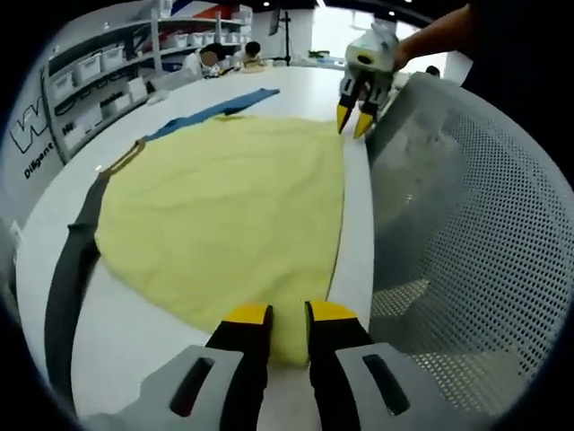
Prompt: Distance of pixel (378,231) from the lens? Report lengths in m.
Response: Estimated at 0.185 m.

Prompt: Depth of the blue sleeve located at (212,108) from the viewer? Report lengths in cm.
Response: The depth is 43.0 cm.

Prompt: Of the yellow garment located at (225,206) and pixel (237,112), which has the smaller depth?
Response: That's the yellow garment located at (225,206).

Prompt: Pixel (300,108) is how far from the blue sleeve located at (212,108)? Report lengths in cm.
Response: I get 24.3 cm.

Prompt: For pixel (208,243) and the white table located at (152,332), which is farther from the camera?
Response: Looks like pixel (208,243).

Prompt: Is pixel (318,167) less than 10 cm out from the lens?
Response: no

